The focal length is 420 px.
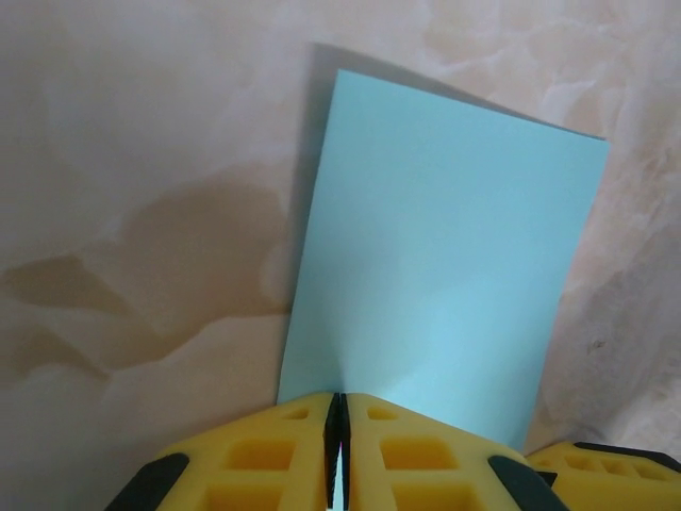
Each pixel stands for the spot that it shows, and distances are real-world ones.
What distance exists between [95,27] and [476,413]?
0.421ft

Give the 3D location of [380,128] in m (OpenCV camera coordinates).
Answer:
(0.009, -0.024, 0.076)

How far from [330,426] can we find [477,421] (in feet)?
0.228

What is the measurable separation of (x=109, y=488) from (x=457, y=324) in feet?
0.268

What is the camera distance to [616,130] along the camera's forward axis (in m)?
0.120

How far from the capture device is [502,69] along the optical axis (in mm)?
88

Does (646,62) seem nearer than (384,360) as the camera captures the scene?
No

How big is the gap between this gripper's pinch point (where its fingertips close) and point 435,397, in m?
0.033

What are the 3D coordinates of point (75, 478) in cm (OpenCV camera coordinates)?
(-4.2, 3.5, 6.7)

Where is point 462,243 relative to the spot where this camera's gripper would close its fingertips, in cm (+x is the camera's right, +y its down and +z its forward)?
(2.9, -3.8, 0.4)

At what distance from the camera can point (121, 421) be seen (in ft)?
0.222

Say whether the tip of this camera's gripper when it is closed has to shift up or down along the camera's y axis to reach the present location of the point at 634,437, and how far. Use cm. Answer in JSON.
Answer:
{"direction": "down", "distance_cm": 6.7}

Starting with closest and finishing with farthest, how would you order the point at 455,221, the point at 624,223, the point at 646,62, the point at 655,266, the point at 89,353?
1. the point at 89,353
2. the point at 455,221
3. the point at 646,62
4. the point at 624,223
5. the point at 655,266

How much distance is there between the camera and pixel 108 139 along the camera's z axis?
0.054 m

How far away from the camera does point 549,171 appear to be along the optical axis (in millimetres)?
107

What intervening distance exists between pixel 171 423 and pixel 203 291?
0.025 metres

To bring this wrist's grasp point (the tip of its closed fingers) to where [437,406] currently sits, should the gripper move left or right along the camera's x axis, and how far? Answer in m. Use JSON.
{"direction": "right", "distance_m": 0.028}

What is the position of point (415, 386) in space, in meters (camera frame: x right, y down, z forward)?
(0.021, 0.033, 0.106)

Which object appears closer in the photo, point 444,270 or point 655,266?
point 444,270

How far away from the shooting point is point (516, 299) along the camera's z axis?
0.117m

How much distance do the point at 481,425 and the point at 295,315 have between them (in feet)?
0.275

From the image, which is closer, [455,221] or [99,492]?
[99,492]

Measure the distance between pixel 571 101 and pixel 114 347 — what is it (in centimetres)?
11.5

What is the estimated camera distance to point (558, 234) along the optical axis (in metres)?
0.118

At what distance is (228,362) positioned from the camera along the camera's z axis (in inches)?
2.95

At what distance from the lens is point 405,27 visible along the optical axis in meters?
0.072

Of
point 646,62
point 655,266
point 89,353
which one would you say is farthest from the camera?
point 655,266
